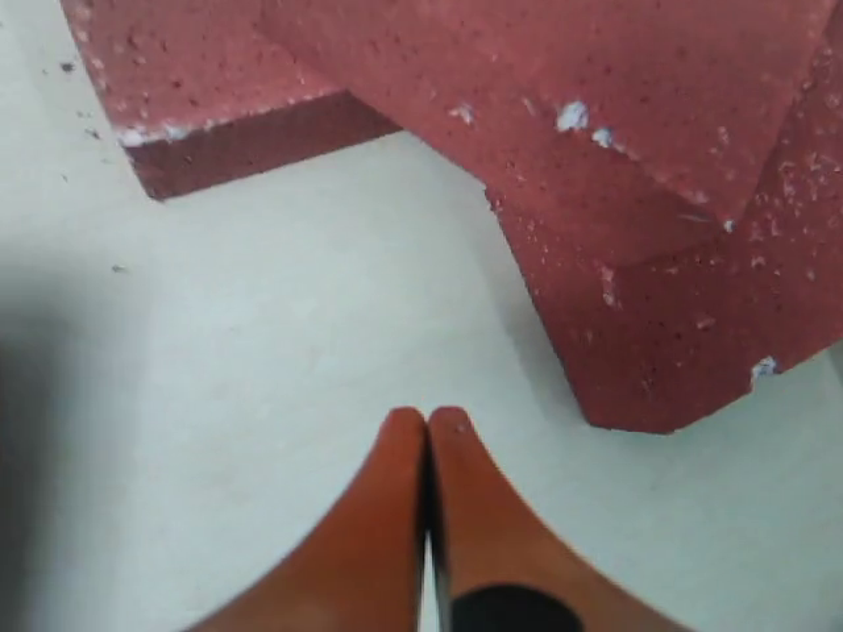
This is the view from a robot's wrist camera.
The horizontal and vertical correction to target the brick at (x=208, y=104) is 2.2 inches left and 2.2 inches up.
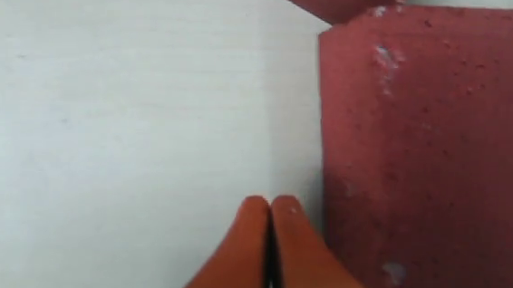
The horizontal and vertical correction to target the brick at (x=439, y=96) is 1.7 inches right and 1.4 inches up.
